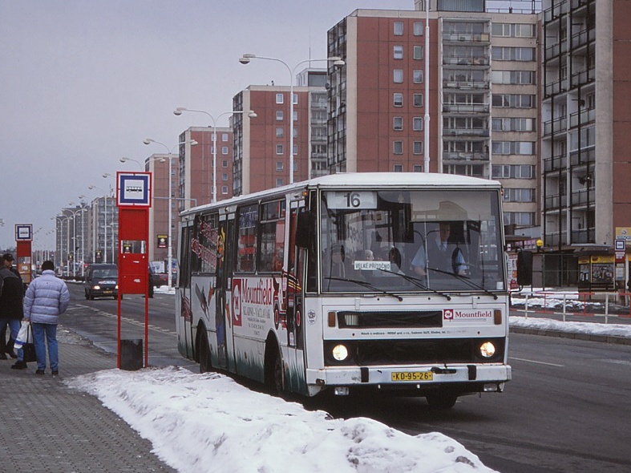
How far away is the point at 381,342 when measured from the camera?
1221 cm

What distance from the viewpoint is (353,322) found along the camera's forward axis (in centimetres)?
1217

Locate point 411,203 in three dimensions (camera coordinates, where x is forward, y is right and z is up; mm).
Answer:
(12585, 1071, 370)

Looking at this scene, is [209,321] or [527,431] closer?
[527,431]

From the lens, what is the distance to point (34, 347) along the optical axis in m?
19.1

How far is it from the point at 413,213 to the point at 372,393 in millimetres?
3444

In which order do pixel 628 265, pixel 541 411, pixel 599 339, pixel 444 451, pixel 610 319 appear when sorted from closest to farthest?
pixel 444 451
pixel 541 411
pixel 599 339
pixel 610 319
pixel 628 265

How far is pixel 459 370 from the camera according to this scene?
12.2m

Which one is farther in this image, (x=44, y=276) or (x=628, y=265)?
(x=628, y=265)

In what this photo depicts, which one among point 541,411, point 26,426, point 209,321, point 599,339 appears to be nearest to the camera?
point 26,426

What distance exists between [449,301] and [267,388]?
298 centimetres

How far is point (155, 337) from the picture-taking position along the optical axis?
3016 cm

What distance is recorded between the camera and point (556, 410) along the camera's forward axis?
43.6 ft

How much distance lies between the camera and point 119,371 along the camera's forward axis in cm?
1749

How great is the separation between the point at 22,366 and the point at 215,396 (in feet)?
25.1

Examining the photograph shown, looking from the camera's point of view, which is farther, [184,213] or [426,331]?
[184,213]

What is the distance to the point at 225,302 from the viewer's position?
16.4 m

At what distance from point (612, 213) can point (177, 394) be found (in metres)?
63.9

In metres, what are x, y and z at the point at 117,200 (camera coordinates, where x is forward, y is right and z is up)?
(18.43, -3.22, 0.59)

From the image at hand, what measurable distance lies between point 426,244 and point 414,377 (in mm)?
1468

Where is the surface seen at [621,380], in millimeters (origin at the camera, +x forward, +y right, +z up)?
(17368, 4713, -2215)

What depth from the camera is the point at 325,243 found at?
1238cm

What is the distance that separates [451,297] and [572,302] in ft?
103
